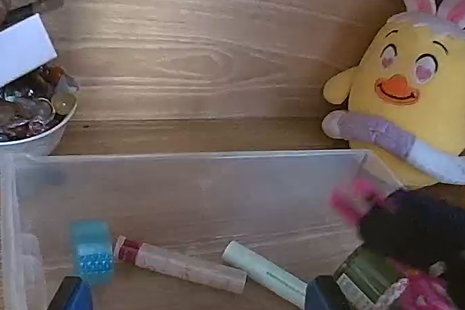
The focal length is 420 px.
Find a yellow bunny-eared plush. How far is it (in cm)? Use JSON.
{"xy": [419, 86], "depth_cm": 34.1}
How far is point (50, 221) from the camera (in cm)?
23.1
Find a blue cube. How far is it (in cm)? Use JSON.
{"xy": [92, 259], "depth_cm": 21.5}
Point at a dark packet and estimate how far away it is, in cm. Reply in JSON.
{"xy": [367, 276], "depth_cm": 24.9}
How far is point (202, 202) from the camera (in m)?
0.265
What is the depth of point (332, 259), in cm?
30.6
